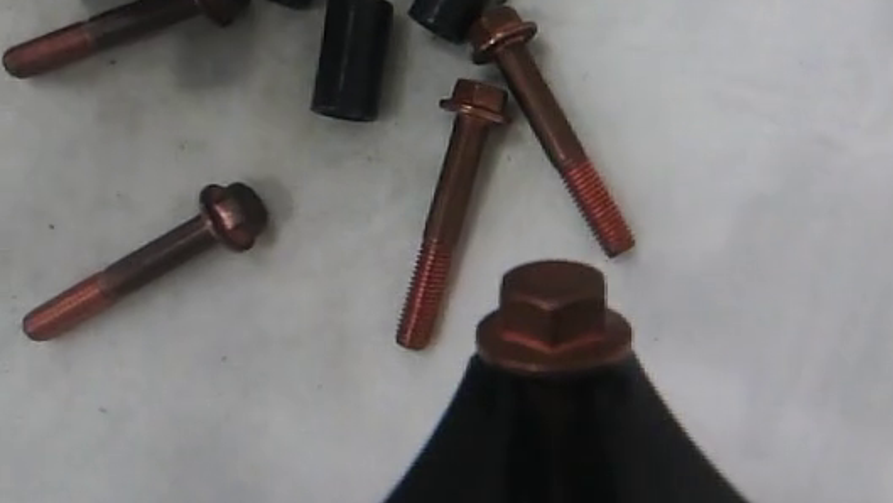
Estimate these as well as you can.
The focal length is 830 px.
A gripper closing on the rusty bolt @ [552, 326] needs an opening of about 1.7 cm.
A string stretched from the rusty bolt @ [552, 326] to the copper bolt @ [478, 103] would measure 13.0 cm.
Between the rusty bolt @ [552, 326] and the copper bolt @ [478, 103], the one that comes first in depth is the rusty bolt.
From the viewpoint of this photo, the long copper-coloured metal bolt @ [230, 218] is 21.8 cm away.
